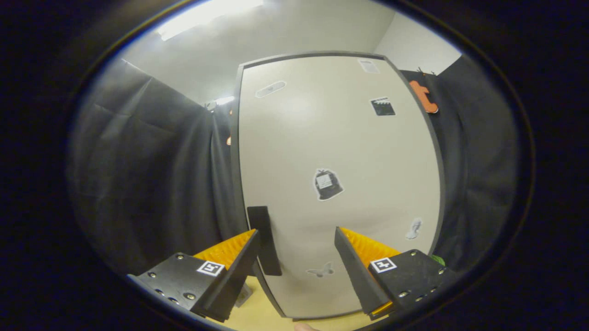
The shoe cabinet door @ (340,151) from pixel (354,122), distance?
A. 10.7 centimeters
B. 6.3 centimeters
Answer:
B
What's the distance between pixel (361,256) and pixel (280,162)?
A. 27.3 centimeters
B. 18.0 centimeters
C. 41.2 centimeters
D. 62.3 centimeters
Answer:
B
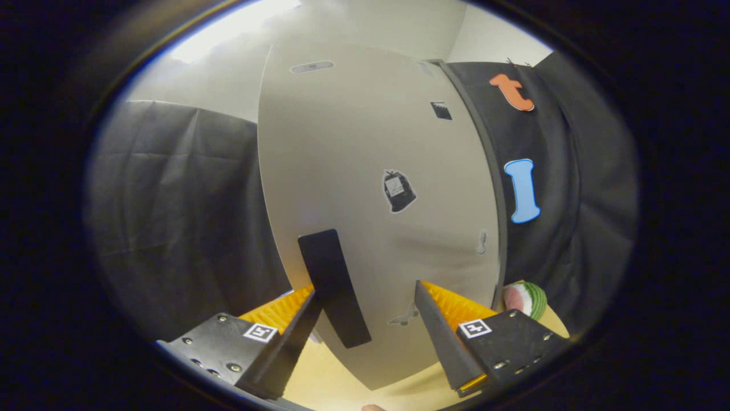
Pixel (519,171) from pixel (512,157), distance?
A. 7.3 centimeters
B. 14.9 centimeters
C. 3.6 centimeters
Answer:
A
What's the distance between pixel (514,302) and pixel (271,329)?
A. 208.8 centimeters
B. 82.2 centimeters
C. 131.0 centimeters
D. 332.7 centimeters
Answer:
B
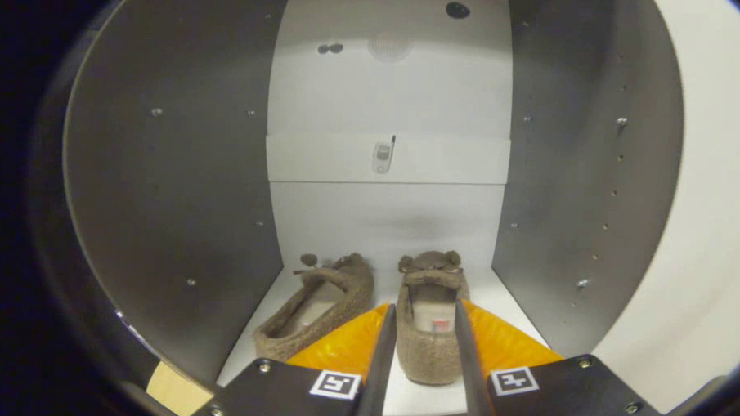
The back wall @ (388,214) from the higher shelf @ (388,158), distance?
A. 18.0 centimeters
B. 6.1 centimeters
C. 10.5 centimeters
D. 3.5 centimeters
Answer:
C
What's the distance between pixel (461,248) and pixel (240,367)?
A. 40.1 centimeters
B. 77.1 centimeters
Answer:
A
